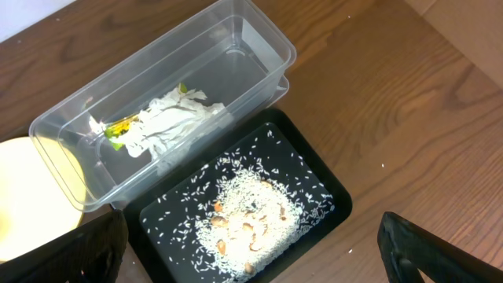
the black tray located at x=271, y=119 z-depth - 0.407m.
hand lateral shift for the black tray - Right by 0.033m.
